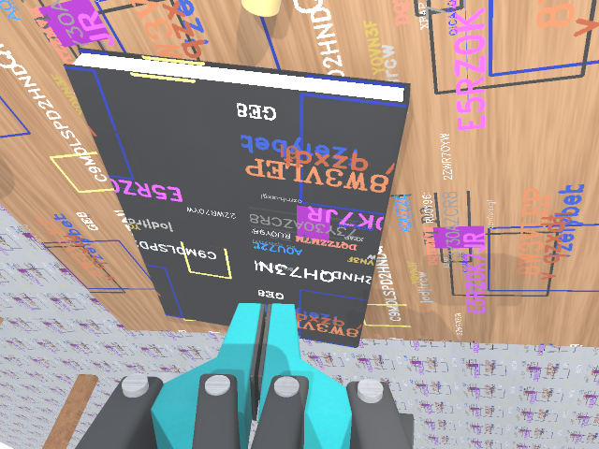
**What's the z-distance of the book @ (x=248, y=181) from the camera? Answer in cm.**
Its depth is about 25.0 centimeters.

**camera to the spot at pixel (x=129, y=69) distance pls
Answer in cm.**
The spot at pixel (x=129, y=69) sits about 21.6 centimeters away.

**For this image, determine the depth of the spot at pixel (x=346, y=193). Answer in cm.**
I'd say 24.3 centimeters.

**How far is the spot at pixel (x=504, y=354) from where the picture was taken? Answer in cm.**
185.1 centimeters or so.

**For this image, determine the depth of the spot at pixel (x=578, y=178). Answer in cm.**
Around 22.8 centimeters.

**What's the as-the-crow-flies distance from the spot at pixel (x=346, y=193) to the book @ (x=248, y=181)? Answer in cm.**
Roughly 5.0 centimeters.

